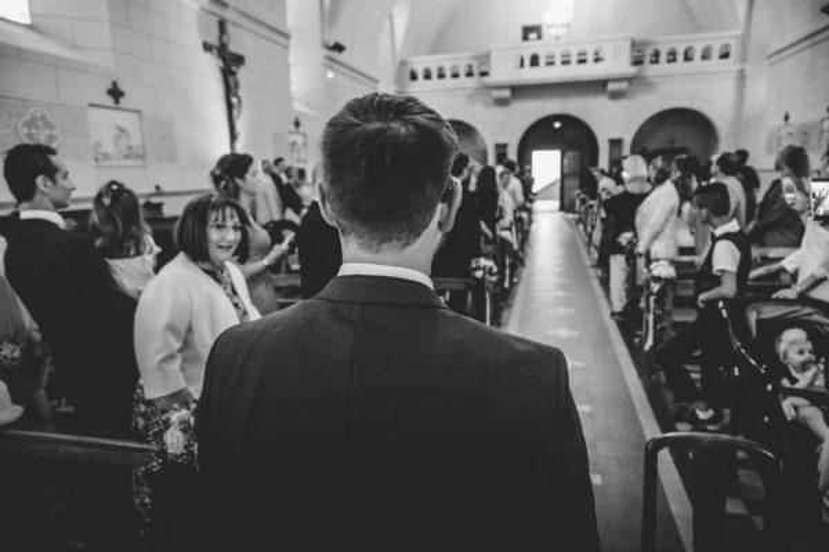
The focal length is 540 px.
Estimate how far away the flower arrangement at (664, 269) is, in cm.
468.0
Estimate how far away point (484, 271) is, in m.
4.85
